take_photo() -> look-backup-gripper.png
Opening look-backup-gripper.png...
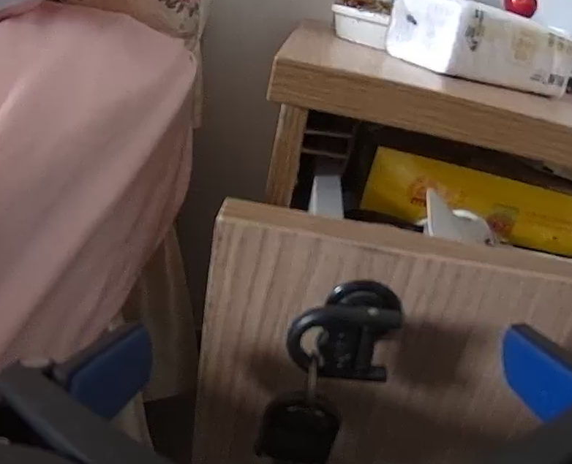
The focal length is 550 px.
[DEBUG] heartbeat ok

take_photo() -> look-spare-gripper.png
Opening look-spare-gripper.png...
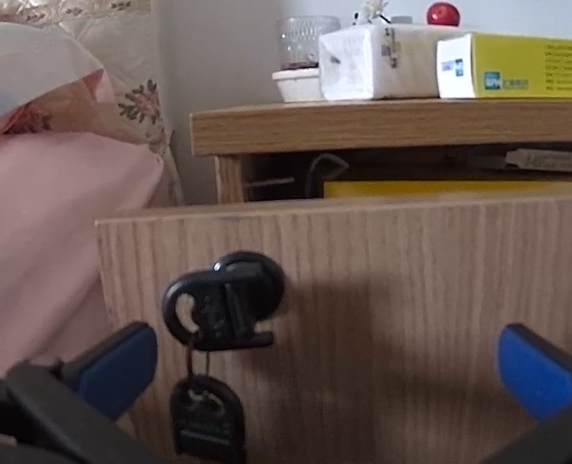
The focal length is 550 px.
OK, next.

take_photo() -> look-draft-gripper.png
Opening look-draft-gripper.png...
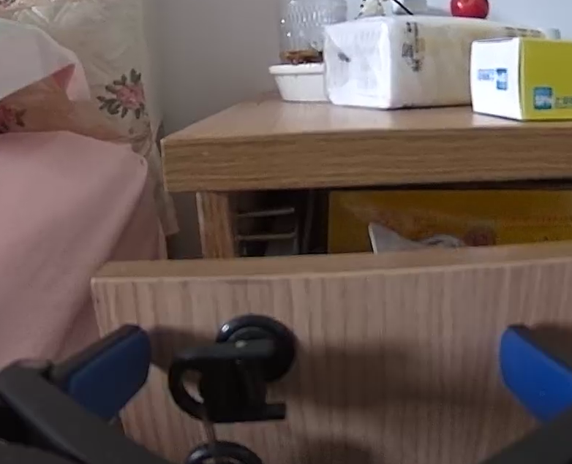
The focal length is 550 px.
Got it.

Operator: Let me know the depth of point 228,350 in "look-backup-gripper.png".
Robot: Close to 17.3 centimeters.
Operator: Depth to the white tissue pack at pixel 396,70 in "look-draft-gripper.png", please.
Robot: I'd estimate 29.4 centimeters.
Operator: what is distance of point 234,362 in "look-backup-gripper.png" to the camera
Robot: 17.4 centimeters.
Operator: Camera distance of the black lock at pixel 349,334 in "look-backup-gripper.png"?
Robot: Somewhere near 14.4 centimeters.
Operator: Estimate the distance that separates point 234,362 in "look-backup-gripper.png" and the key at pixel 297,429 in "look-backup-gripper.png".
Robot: 3.1 centimeters or so.
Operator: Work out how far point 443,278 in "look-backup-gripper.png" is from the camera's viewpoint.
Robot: 15.7 centimeters from the camera.
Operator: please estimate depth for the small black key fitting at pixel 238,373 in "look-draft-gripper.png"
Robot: The camera is 13.5 centimeters from the small black key fitting at pixel 238,373 in "look-draft-gripper.png".
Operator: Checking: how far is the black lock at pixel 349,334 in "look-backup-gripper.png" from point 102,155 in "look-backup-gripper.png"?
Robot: roughly 22.1 centimeters
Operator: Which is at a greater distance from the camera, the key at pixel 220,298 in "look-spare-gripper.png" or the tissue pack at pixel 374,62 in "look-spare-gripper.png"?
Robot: It's the tissue pack.
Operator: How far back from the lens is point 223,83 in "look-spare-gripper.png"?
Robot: Point 223,83 in "look-spare-gripper.png" sits about 71.9 centimeters away.
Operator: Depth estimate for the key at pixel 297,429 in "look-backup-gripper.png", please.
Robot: About 16.0 centimeters from the camera.
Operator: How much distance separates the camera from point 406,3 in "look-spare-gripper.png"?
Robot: Its depth is about 68.2 centimeters.
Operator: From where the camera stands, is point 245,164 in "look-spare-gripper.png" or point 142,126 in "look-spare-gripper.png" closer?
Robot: Closer: point 245,164 in "look-spare-gripper.png"
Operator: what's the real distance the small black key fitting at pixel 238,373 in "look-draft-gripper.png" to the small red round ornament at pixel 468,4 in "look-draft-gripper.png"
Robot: Roughly 33.4 centimeters in a straight line.
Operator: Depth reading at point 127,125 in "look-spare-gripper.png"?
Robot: It's roughly 61.0 centimeters from the lens.
